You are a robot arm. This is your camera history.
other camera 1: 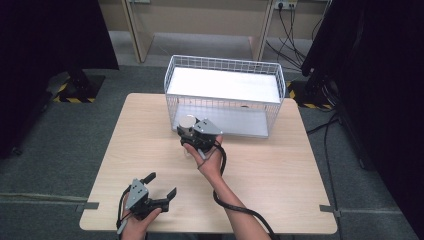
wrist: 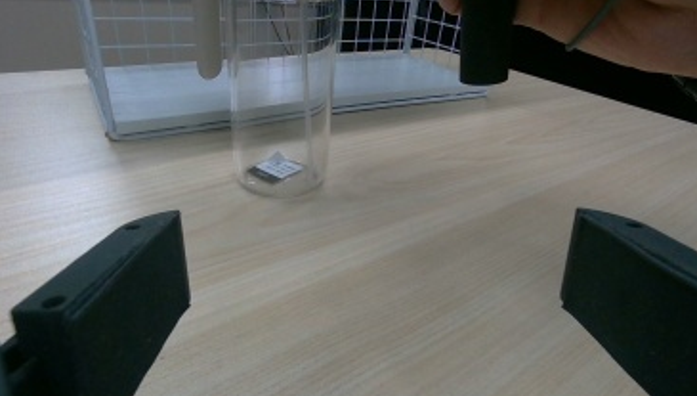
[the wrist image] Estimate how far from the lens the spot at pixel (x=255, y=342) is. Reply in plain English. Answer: 15.9 cm, roughly.
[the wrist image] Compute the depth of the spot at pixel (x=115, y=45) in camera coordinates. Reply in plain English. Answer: The spot at pixel (x=115, y=45) sits about 134.8 cm away.
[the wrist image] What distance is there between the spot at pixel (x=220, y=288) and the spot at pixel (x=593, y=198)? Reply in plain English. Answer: ~25.6 cm
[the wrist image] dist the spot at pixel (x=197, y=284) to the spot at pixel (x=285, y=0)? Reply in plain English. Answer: Just about 14.1 cm.
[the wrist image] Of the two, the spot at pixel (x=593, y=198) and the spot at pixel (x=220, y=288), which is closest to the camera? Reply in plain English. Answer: The spot at pixel (x=220, y=288) is the nearer one.
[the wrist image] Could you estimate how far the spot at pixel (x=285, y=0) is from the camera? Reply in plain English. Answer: Its depth is about 20.3 cm.
